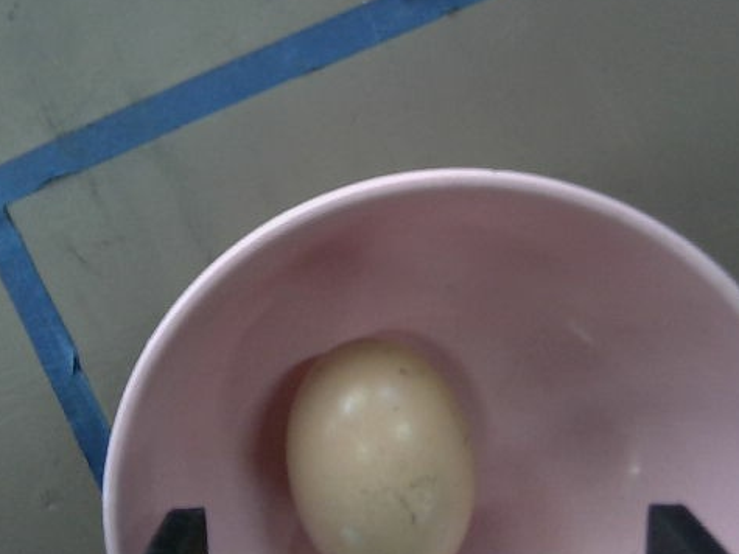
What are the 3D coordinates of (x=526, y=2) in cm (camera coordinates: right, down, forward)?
(3.8, -6.7, 17.3)

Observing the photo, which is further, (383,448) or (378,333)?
(378,333)

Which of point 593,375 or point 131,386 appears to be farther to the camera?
point 593,375

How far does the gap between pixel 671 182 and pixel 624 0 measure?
46mm

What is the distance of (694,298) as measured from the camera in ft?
0.43

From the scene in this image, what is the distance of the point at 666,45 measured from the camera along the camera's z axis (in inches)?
6.80

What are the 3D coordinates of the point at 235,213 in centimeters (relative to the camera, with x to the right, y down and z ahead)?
(-3.4, -1.6, 18.5)

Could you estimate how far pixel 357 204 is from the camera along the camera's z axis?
12.7cm

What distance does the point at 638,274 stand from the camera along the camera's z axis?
13.7 centimetres

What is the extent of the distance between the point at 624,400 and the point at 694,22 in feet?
0.30

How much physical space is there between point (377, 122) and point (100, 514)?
0.13m

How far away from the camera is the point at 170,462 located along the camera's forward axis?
0.15 m

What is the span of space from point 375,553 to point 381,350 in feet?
0.15

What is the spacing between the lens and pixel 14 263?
0.19 meters

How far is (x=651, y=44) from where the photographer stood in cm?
17.3

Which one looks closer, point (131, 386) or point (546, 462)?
point (131, 386)

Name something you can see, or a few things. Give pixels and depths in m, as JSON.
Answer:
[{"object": "pink bowl", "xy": [612, 355], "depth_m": 0.163}, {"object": "egg", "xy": [378, 464], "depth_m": 0.159}]

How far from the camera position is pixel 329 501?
0.16 meters
